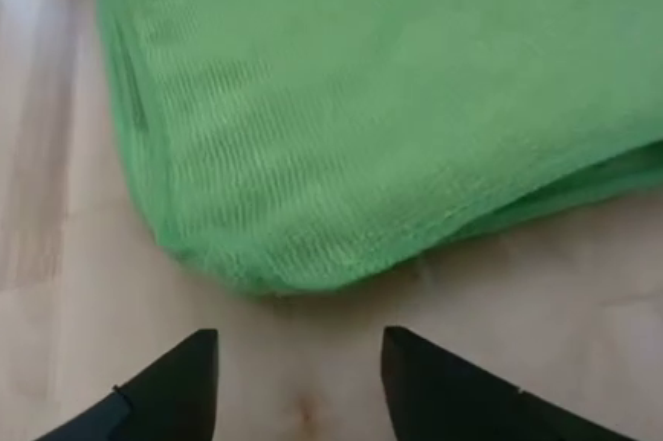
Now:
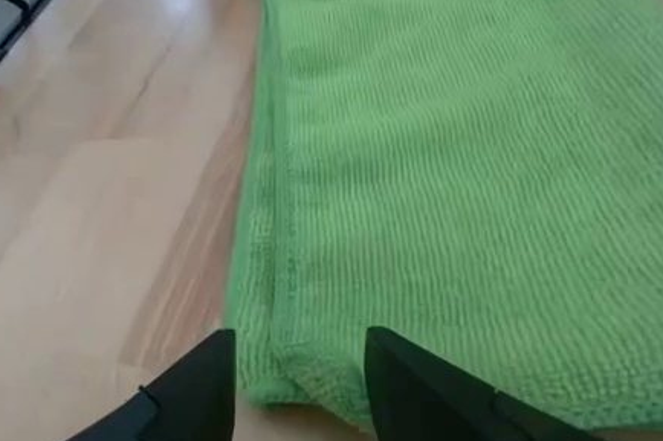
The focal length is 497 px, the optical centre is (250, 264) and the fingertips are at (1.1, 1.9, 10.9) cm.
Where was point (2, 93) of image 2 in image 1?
out of view
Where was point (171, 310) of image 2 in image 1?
[27, 229]
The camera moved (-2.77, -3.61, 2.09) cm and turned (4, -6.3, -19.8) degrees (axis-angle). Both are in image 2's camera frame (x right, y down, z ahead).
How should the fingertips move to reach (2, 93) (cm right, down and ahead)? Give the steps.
Same point in image 1: out of view, so can't triangulate
Depth ≈ 26.8 cm
Right of the camera = (x − centre x) × depth ÷ focal length = (2 − 250) × 26.8 ÷ 497 = -13.4 cm
Down from the camera = (y − centre y) × depth ÷ focal length = (93 − 264) × 26.8 ÷ 497 = -9.2 cm
Offset = (right, down, depth) − fingertips = (-13.4, -9.2, 26.8) − (1.1, 1.9, 10.9) = (-14.5, -11.1, 15.9) cm
If I closed now, would that point be between the fingertips? no
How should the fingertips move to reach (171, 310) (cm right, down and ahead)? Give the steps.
Same point in image 1: (27, 229)
Lens distortion: small
With the camera's turn undone = (27, 229) rotated by (-4, 6.3, 19.8) degrees = (108, 203)
Disparity in y = 203 − 310 = -107 px
Pixels from centre = 203 − 264 = -61 px
Depth = (focal length × move down − pixels from centre × move ahead) ÷ disparity = (497 × (-3.61) − (-61) × 2.09) ÷ (-107) = (-1794.17 − (-127.49)) ÷ (-107) = -1666.68 ÷ (-107) = 15.6 cm
Right of the camera = (x − centre x) × depth ÷ focal length = (171 − 250) × 15.6 ÷ 497 = -2.5 cm
Down from the camera = (y − centre y) × depth ÷ focal length = (310 − 264) × 15.6 ÷ 497 = 1.4 cm
Offset = (right, down, depth) − fingertips = (-2.5, 1.4, 15.6) − (1.1, 1.9, 10.9) = (-3.6, -0.5, 4.7) cm
If I closed now, would that point be between the fingertips? no
